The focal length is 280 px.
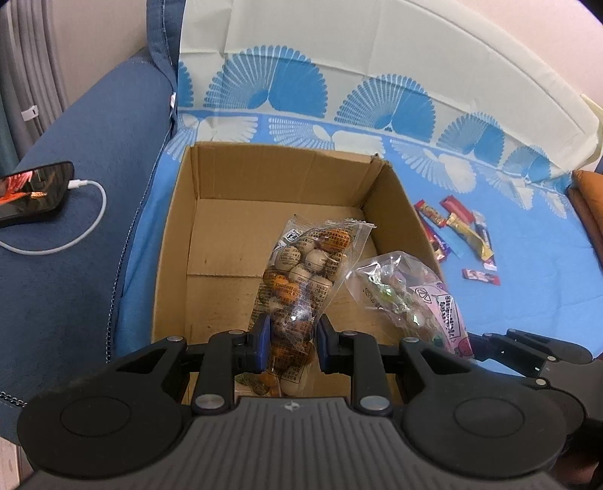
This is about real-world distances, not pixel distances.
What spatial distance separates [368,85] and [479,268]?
1.495 feet

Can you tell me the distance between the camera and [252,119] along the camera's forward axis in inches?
22.13

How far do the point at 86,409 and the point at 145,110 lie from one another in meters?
0.470

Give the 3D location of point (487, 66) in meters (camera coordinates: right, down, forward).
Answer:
(0.503, -0.484, 0.475)

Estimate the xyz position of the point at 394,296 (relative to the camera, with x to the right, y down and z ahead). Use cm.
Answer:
(7.5, 3.3, 19.9)

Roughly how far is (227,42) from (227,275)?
46.0cm

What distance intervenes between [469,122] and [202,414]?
2.747 feet

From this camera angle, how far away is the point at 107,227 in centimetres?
26.5

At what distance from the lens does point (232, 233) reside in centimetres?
37.4

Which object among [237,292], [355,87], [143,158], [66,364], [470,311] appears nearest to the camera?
[66,364]

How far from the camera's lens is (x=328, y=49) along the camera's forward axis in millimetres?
471

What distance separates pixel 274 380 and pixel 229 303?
187 mm

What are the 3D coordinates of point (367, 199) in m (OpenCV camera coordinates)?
(0.116, -0.084, 0.430)

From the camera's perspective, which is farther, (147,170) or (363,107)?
(363,107)

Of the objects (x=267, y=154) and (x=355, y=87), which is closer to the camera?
(x=267, y=154)

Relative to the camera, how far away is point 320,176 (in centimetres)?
38.9

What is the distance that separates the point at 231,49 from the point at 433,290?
0.555 meters

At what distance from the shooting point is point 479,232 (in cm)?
50.8

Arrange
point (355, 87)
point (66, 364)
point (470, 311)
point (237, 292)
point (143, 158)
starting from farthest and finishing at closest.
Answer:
1. point (355, 87)
2. point (470, 311)
3. point (143, 158)
4. point (237, 292)
5. point (66, 364)

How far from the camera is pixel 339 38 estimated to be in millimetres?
454

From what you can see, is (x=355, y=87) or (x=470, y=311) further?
(x=355, y=87)

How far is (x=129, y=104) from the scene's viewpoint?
0.350 metres

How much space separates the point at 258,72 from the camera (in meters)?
0.492
